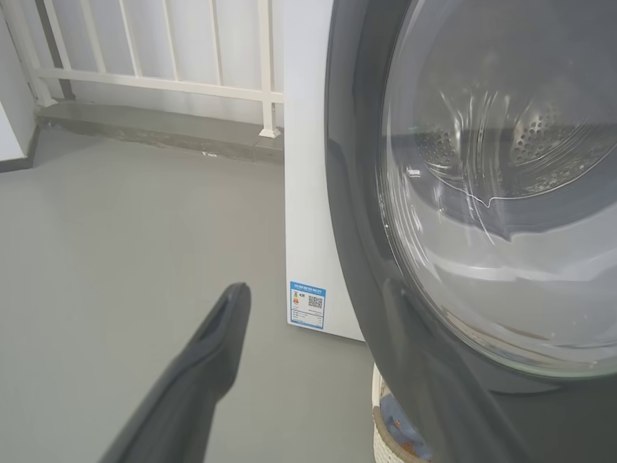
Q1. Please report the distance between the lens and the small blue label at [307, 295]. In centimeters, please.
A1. About 58.3 centimeters

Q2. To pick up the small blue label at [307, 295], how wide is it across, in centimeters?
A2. About 6.1 centimeters

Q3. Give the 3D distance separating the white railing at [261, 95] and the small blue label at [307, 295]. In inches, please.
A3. About 31.7 inches

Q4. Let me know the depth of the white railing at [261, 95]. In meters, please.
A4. About 1.134 meters

